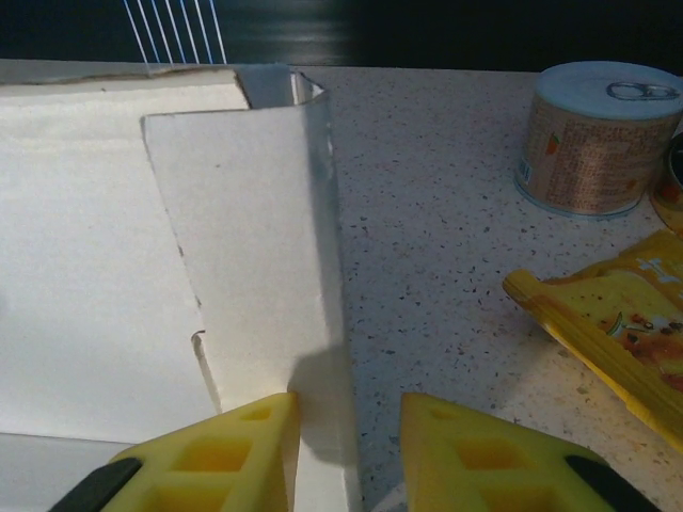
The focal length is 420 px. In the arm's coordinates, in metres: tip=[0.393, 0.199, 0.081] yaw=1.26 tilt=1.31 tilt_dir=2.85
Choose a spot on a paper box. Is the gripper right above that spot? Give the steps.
Paper box: pixel (217, 315)
Spot straight below the gripper: (350, 426)
Error right in the picture ~ -0.026 m
Error up in the picture ~ 0.012 m
Picture right, in the arm's axes = (cos(yaw), sin(yaw)) = (cos(1.26), sin(1.26)) = (0.306, 0.952)
Picture up, in the arm's axes = (-sin(yaw), cos(yaw)) = (-0.952, 0.306)
Move = error right * picture right + error up * picture up = -0.026 * (0.306, 0.952) + 0.012 * (-0.952, 0.306) = (-0.019, -0.021) m
Target = tip + move = (0.393, 0.199) + (-0.019, -0.021) = (0.374, 0.178) m
Length of the move = sqrt((-0.019)**2 + (-0.021)**2) = 0.028 m
Lined up (within 0.02 m)? 0.028 >= 0.02, so no
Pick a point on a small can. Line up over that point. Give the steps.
Small can: pixel (603, 117)
Spot straight below the gripper: (350, 426)
Error right in the picture ~ 0.126 m
Error up in the picture ~ 0.153 m
Picture right, in the arm's axes = (cos(yaw), sin(yaw)) = (cos(1.26), sin(1.26)) = (0.306, 0.952)
Picture up, in the arm's axes = (-sin(yaw), cos(yaw)) = (-0.952, 0.306)
Move = error right * picture right + error up * picture up = 0.126 * (0.306, 0.952) + 0.153 * (-0.952, 0.306) = (-0.107, 0.167) m
Target = tip + move = (0.393, 0.199) + (-0.107, 0.167) = (0.286, 0.366) m
Length of the move = sqrt((-0.107)**2 + 0.167**2) = 0.198 m
Lined up to begin with (within 0.02 m)? 0.198 >= 0.02, so no
